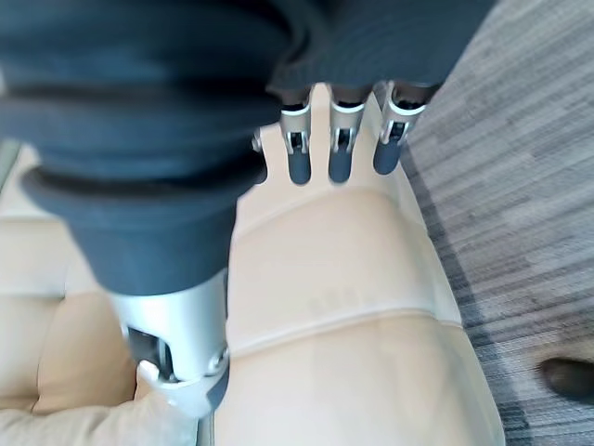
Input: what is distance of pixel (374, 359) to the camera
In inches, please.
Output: I'd say 13 inches.
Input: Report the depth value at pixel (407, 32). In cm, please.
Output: Close to 6 centimeters.
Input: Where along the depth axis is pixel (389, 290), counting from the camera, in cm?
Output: 36 centimeters or so.
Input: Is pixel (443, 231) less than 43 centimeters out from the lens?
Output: no
